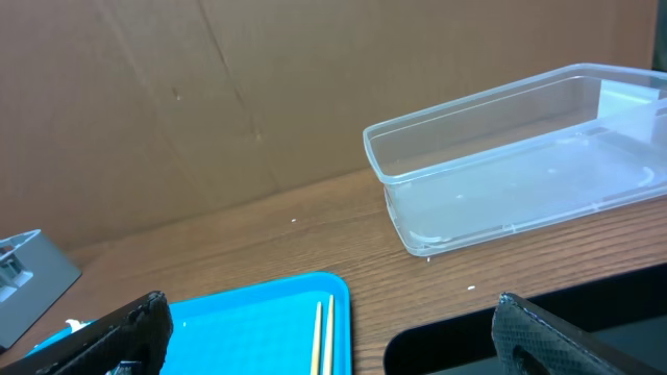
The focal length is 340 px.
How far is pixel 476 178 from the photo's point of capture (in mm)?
328

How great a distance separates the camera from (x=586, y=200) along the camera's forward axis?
0.354 meters

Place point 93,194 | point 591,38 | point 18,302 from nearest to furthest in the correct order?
1. point 18,302
2. point 591,38
3. point 93,194

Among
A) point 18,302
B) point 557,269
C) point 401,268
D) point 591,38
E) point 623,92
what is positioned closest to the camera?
point 557,269

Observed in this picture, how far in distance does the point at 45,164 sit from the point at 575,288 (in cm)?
83.4

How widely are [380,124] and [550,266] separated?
266mm

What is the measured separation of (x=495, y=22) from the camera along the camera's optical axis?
52.7 centimetres

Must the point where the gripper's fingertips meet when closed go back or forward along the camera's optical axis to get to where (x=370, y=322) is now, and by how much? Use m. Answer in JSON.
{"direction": "forward", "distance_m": 0.227}

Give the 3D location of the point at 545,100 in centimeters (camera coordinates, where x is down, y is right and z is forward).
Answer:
(-12.0, 30.1, 46.9)

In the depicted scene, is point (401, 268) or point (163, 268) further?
point (163, 268)

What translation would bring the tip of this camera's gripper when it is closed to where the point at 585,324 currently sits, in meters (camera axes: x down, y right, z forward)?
(0.067, 0.188, 0.152)

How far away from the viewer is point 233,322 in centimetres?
37.5

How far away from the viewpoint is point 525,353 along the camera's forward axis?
0.080 metres

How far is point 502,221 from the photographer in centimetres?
36.2

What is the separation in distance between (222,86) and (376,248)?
1.237ft

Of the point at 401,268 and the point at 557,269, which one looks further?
the point at 401,268

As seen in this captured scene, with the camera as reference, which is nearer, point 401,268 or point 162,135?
point 401,268

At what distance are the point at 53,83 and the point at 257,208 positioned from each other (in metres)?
0.407

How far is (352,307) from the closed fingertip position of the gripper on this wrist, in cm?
26.6

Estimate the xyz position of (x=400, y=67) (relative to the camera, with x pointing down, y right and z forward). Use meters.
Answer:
(-0.197, 0.116, 0.558)

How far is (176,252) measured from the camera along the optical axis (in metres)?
0.574

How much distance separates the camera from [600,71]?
1.404 feet

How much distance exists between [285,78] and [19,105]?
47.4 centimetres

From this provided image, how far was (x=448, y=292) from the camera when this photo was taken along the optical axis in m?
0.323

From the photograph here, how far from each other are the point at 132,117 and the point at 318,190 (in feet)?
1.165

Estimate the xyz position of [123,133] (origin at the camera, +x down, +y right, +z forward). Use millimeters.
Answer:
(-95, -377, 612)

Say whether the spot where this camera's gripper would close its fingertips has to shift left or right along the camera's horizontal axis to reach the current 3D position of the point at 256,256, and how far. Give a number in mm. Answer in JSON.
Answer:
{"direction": "left", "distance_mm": 105}
